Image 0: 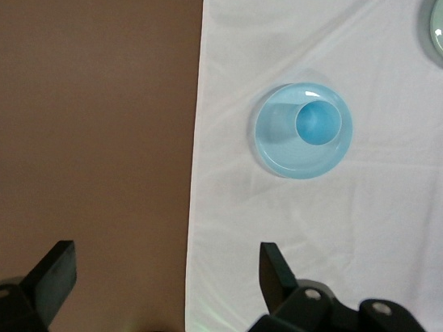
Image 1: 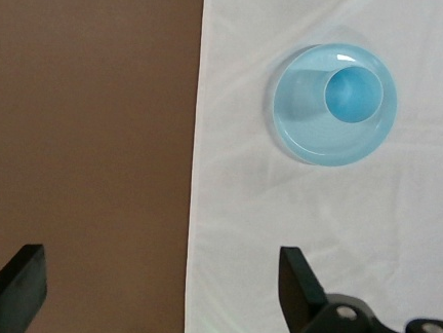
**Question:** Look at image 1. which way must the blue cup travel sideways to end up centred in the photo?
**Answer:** left

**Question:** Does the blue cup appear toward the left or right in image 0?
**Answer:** right

